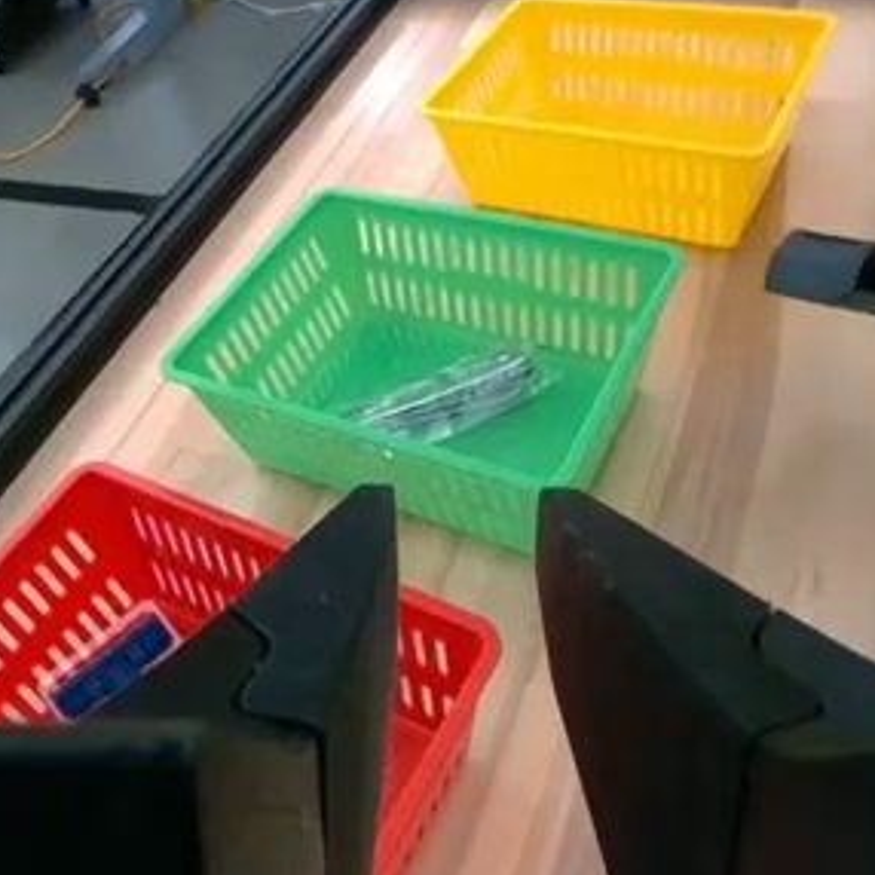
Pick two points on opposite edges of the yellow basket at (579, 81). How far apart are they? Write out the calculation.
Real size ≈ 15.6 cm
Opposite edges: (442, 83), (790, 133)
Apparent size = sqrt((790 - 442)^2 + (133 - 83)^2) = 352 px
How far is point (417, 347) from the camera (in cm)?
40.7
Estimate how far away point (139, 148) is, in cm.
240.2
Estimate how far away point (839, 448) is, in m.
0.330
